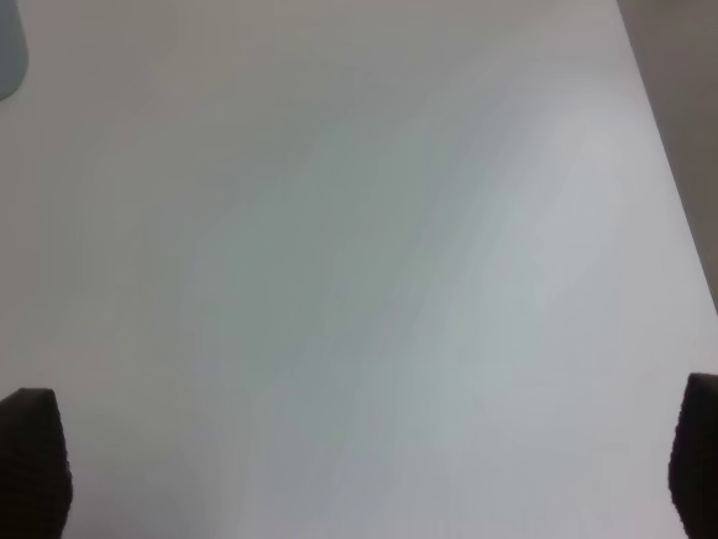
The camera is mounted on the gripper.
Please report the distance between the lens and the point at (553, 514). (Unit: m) Depth: 0.352 m.
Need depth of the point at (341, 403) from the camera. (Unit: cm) The depth is 35.5 cm.
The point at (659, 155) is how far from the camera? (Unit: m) I'd estimate 0.491 m.
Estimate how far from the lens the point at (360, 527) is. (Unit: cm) Roughly 32.9 cm from the viewpoint.
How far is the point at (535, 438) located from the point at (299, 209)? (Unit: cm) It comes to 17.0 cm.
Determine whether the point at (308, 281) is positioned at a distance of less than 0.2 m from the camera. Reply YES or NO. NO.
